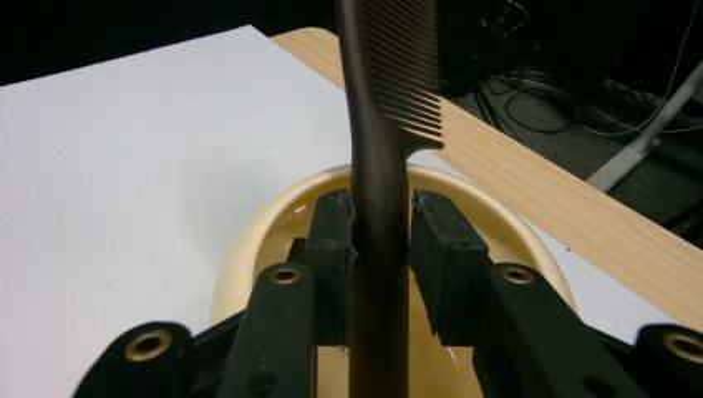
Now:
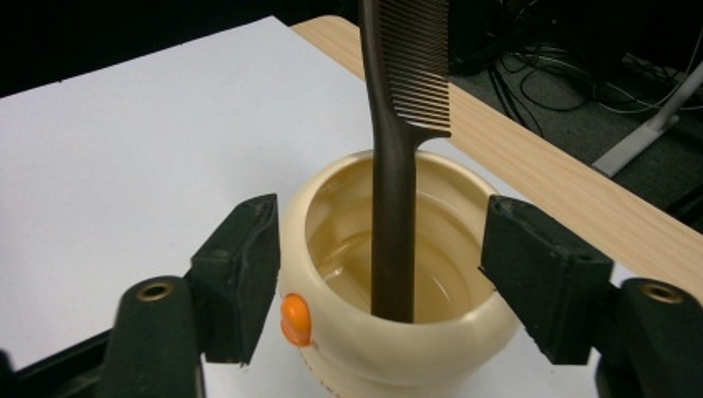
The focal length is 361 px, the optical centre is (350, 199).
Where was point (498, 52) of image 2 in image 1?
[483, 74]
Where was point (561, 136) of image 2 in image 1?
[547, 158]
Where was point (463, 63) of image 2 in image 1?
[449, 85]
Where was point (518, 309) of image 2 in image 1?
on the gripper
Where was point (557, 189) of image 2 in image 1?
[564, 213]
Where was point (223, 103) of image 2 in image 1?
[188, 115]
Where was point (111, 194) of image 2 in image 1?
[42, 219]
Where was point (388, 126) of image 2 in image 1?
[373, 133]
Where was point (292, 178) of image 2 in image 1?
[262, 200]
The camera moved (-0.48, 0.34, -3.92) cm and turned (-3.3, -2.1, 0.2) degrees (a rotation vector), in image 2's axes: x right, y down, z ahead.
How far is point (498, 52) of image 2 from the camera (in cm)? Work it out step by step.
Same point in image 1: (483, 74)
Lens distortion: small
With the camera's turn undone = (483, 74) rotated by (3.3, 2.1, -0.2) degrees = (501, 48)
Shift in y = 48 - 52 = -4 px, too small to triangulate
Estimated depth ≈ 155.6 cm
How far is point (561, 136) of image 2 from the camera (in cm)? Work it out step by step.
Same point in image 1: (547, 158)
Lens distortion: small
With the camera's turn undone = (547, 158) rotated by (3.3, 2.1, -0.2) degrees = (566, 135)
Shift in x = 566 - 561 = 5 px, too small to triangulate
Estimated depth ≈ 129.4 cm
